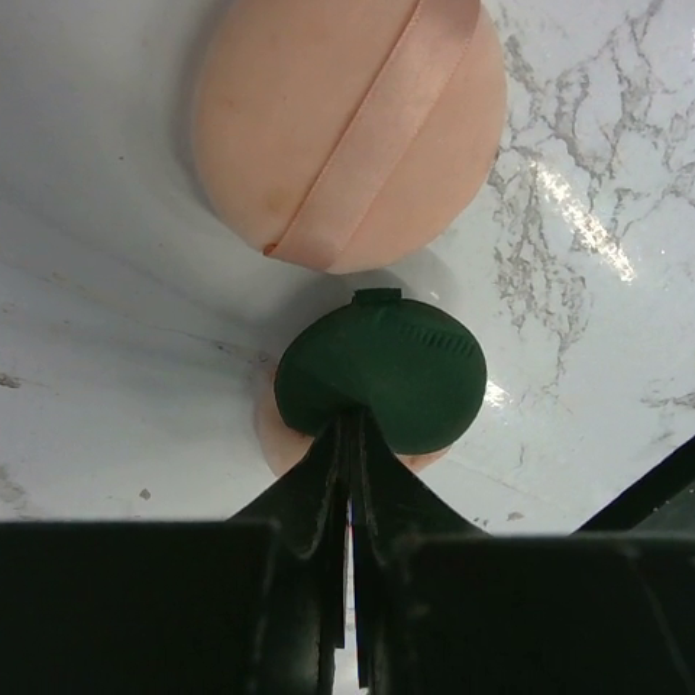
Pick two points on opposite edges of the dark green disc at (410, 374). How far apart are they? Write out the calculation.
Physical span ≈ 5.0 cm
Edge pixels: (289, 349), (484, 390)
Span in pixels = √((484 - 289)² + (390 - 349)²) = 199 px
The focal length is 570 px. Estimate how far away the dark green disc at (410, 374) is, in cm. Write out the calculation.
Distance from the camera = focal length × physical span / span in pixels = 570 × 5.0 / 199 = 14.3 cm
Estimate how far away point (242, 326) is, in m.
0.132
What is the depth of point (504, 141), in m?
0.125
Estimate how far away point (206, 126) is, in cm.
9.6
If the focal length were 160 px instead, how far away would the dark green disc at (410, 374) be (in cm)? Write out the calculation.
Distance from the camera = focal length × physical span / span in pixels = 160 × 5.0 / 199 = 4.0 cm
